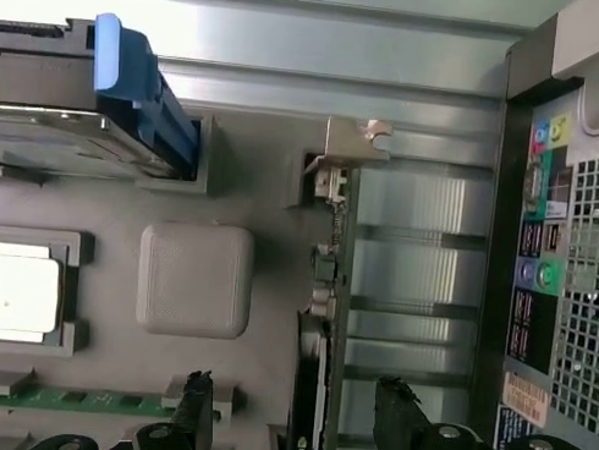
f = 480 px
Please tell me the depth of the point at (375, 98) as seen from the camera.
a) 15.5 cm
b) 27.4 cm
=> b) 27.4 cm
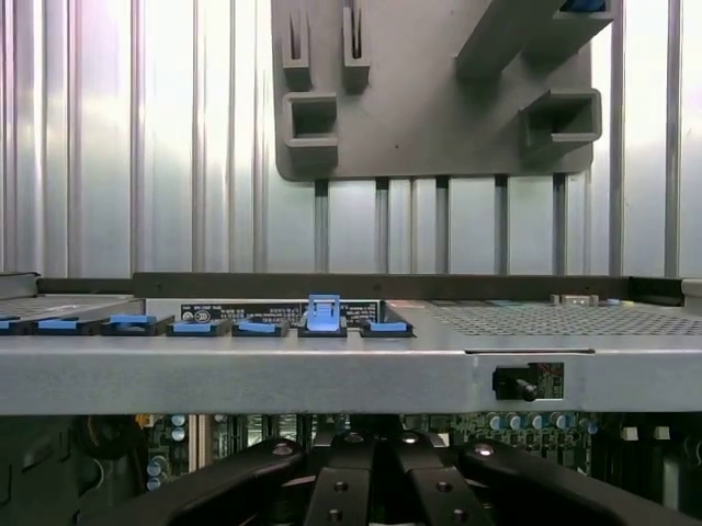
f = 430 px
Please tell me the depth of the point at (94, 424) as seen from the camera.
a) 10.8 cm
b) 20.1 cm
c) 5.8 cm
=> b) 20.1 cm
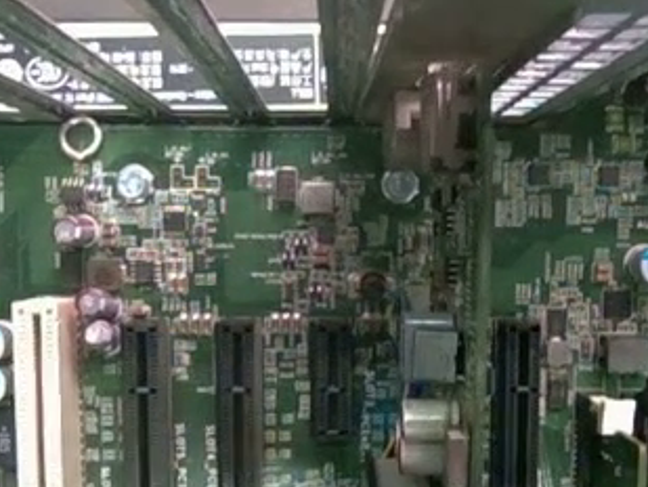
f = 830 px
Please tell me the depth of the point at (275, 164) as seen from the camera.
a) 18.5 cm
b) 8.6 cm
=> a) 18.5 cm
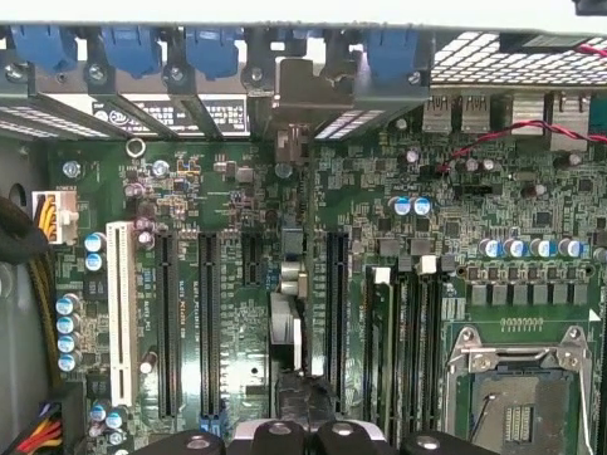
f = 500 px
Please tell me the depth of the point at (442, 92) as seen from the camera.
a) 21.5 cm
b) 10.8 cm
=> a) 21.5 cm
